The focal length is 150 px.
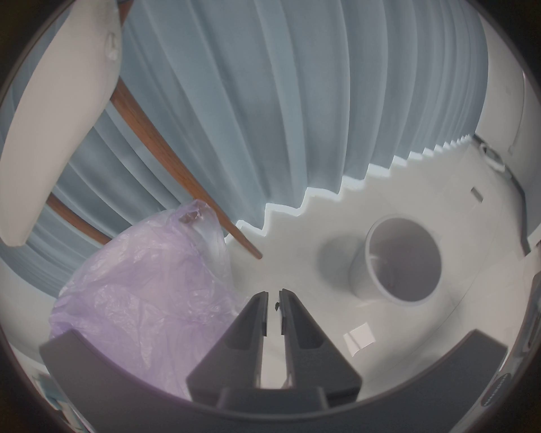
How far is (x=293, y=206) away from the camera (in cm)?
64.6

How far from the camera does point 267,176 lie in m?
0.556

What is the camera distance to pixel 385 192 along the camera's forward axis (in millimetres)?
613

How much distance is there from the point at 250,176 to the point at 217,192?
126 millimetres

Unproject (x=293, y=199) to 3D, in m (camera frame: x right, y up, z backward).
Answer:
(0.096, 0.074, -0.610)

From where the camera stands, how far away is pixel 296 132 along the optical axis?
417 mm

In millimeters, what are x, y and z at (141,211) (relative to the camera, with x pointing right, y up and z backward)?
(-472, 22, -423)

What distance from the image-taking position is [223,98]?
31.1 cm

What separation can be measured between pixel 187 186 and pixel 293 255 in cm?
45.7

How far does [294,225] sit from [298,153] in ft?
0.992

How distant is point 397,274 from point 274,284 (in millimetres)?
449

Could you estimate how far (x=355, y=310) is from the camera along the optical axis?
1.303ft

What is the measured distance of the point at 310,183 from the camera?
0.672m

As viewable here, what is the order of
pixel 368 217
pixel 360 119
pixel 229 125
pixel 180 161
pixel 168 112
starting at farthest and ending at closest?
pixel 368 217, pixel 360 119, pixel 229 125, pixel 168 112, pixel 180 161

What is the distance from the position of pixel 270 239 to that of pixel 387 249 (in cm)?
45.6

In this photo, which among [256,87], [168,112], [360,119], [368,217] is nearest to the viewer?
[168,112]

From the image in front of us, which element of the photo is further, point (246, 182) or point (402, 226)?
point (246, 182)

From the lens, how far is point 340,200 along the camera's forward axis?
2.143ft

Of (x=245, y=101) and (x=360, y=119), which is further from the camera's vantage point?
(x=360, y=119)

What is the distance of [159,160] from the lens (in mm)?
180

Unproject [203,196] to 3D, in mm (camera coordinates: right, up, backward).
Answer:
(-123, 39, -253)

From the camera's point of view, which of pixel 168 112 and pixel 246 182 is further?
pixel 246 182

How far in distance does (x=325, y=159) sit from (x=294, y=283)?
0.487m
